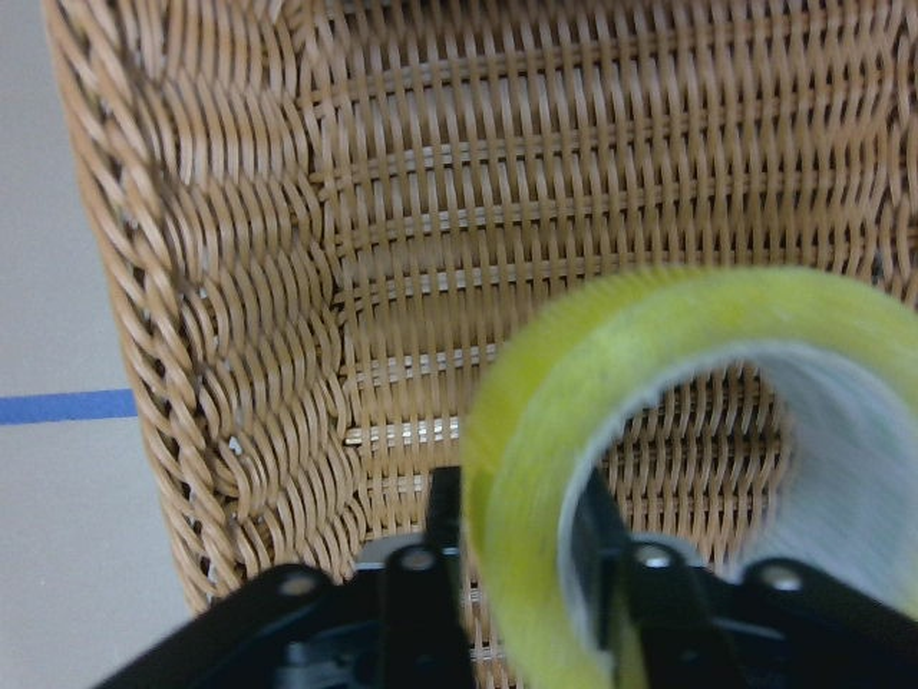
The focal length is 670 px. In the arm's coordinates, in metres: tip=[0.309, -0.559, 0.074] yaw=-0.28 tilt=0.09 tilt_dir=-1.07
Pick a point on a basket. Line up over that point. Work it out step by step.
Basket: at (215, 287)
Spot straight below the gripper: (519, 505)
Error right in the picture ≈ -0.075 m
Error up in the picture ≈ 0.049 m
Picture right, in the arm's axes = (cos(yaw), sin(yaw)) = (cos(-0.28), sin(-0.28)) = (0.961, -0.276)
Picture up, in the arm's axes = (-sin(yaw), cos(yaw)) = (0.276, 0.961)
Move = error right × picture right + error up × picture up = -0.075 × (0.961, -0.276) + 0.049 × (0.276, 0.961) = (-0.059, 0.068) m
Target = tip + move = (0.309, -0.559) + (-0.059, 0.068) = (0.250, -0.491) m
Length of the move = √((-0.059)² + 0.068²) = 0.090 m
Lined up to begin with (within 0.02 m)? 0.090 ≥ 0.02, so no
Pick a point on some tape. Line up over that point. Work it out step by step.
Tape: at (647, 345)
Spot straight below the gripper: (519, 505)
Error right in the picture ≈ 0.023 m
Error up in the picture ≈ 0.044 m
Picture right, in the arm's axes = (cos(yaw), sin(yaw)) = (cos(-0.28), sin(-0.28)) = (0.961, -0.276)
Picture up, in the arm's axes = (-sin(yaw), cos(yaw)) = (0.276, 0.961)
Move = error right × picture right + error up × picture up = 0.023 × (0.961, -0.276) + 0.044 × (0.276, 0.961) = (0.034, 0.036) m
Target = tip + move = (0.309, -0.559) + (0.034, 0.036) = (0.343, -0.523) m
Length of the move = √(0.034² + 0.036²) = 0.050 m
Lined up to begin with (within 0.02 m)? 0.050 ≥ 0.02, so no
